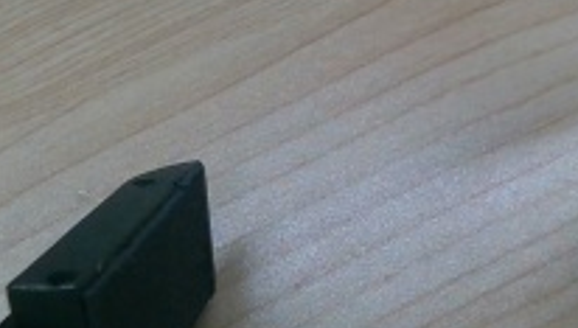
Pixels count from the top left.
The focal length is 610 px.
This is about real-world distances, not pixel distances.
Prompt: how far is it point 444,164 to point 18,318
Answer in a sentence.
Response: The distance of point 444,164 from point 18,318 is about 0.074 metres.

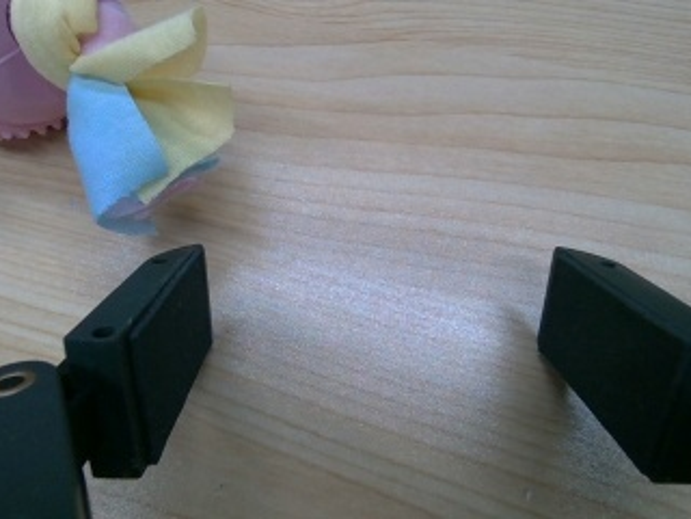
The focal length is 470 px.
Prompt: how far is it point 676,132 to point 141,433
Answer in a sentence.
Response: The distance of point 676,132 from point 141,433 is about 0.151 metres.

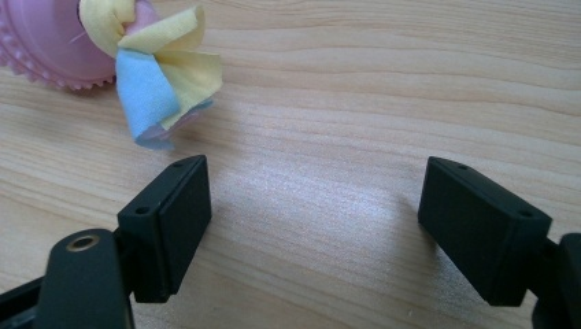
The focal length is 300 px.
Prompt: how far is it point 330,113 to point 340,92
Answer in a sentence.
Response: The distance of point 330,113 from point 340,92 is about 0.012 metres.

